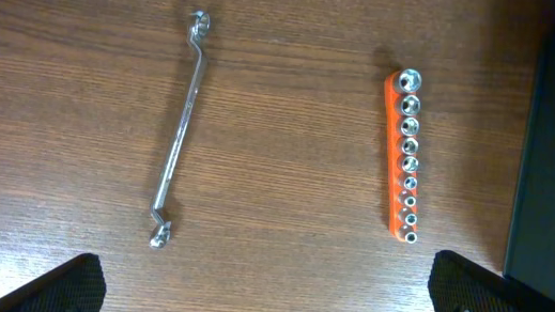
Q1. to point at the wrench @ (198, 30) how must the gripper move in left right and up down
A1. 1.8 inches to the left, 1.6 inches up.

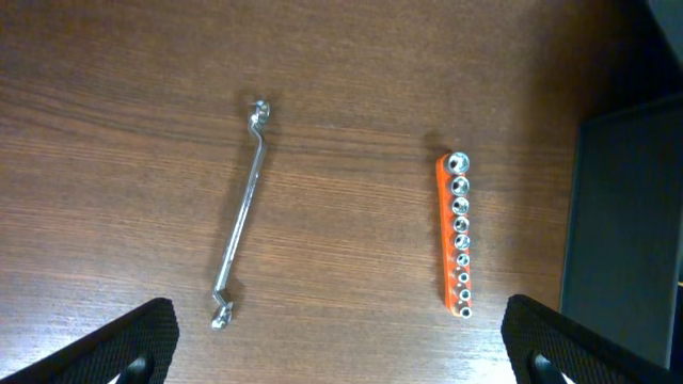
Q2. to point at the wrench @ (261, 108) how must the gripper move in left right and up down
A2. 2.2 inches to the left, 0.7 inches up.

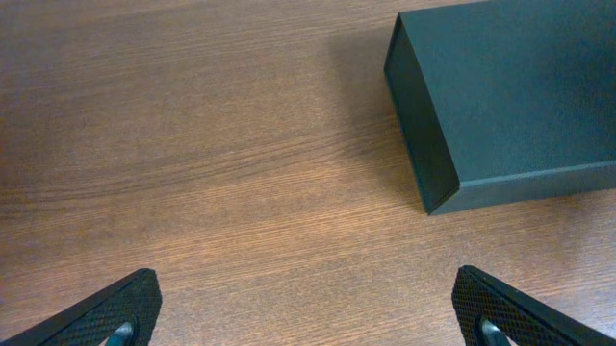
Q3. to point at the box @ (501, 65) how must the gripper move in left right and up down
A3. 6.6 inches to the right, 1.5 inches up.

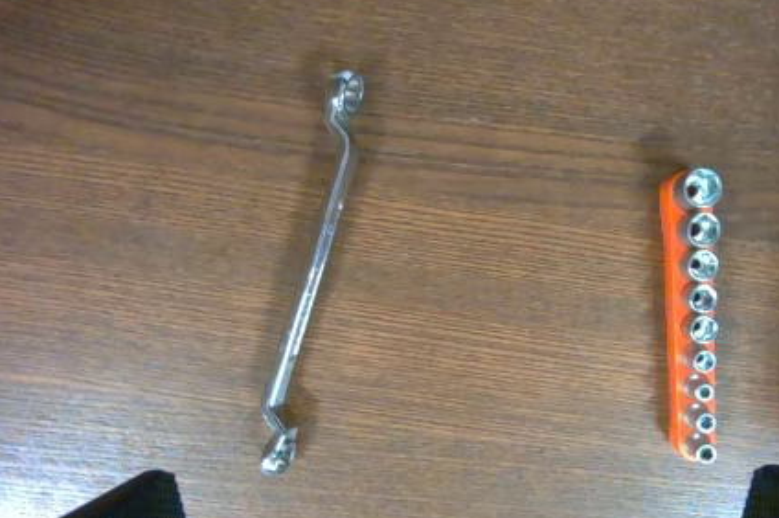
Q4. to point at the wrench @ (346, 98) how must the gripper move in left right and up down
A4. 1.9 inches to the left, 1.4 inches up.

